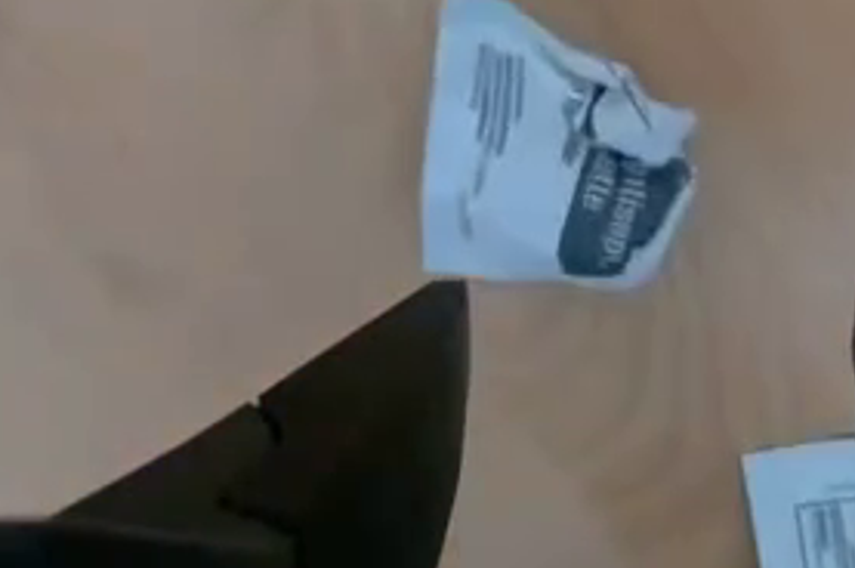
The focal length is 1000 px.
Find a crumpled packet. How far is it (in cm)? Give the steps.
Location: (563, 177)
Edge pixels: (427, 127), (689, 150)
Apparent size = √((689 - 427)² + (150 - 127)²) = 263 px
Physical size ≈ 4.1 cm
Distance from the camera = focal length · physical size / apparent size = 1000 · 4.1 / 263 = 15.6 cm
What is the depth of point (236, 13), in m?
0.15
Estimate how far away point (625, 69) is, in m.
0.15
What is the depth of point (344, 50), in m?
0.15
